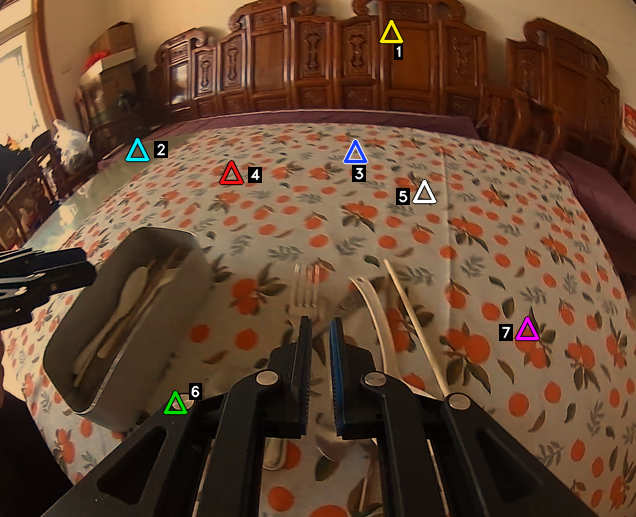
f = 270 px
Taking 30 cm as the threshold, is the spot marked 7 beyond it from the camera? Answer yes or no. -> no
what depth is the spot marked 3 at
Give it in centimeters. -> The depth is 47.8 cm.
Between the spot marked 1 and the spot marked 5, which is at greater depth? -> The spot marked 1 sits farther back.
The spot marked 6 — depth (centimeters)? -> That's 6.3 cm.
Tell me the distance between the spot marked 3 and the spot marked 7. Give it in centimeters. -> Just about 41.0 cm.
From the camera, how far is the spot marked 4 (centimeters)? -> 46.9 cm or so.
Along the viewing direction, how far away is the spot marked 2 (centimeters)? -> The camera is 77.9 cm from the spot marked 2.
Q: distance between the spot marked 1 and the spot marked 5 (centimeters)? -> Around 106.6 cm.
